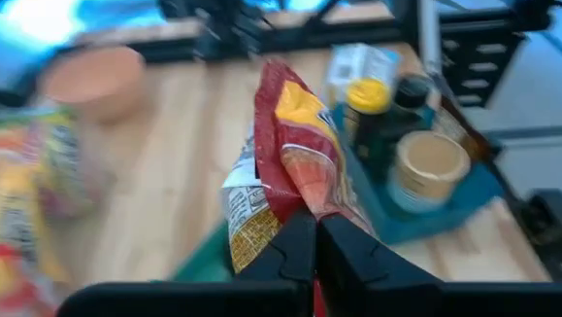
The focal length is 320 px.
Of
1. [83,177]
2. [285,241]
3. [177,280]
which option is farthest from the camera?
[83,177]

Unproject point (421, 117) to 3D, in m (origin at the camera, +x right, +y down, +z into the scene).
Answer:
(0.164, -0.048, 0.363)

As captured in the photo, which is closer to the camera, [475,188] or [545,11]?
[475,188]

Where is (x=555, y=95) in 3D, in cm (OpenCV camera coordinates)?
(144.3, -32.9, 160.5)

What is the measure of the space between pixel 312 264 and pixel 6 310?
1.131 ft

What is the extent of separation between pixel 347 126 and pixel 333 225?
31.9 centimetres

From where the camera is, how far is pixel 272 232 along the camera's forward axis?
11.5cm

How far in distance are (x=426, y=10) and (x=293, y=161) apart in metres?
0.566

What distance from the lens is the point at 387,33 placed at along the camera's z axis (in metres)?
0.627

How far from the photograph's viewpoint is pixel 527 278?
310mm

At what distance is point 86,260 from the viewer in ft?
1.195

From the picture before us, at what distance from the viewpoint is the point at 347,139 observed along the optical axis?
39.7 centimetres

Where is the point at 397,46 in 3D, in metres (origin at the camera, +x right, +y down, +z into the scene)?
(0.235, -0.226, 0.630)

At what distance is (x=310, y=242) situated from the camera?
75 mm

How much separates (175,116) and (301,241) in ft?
1.645

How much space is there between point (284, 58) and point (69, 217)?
1.470 ft

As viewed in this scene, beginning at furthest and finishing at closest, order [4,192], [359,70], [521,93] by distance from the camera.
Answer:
[521,93], [359,70], [4,192]

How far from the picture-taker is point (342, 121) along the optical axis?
0.403 meters

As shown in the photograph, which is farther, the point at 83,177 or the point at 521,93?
the point at 521,93

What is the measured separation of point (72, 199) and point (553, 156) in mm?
1754

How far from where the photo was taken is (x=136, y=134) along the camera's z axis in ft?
1.665

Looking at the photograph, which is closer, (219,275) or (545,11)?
(219,275)

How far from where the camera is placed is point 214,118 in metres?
0.522
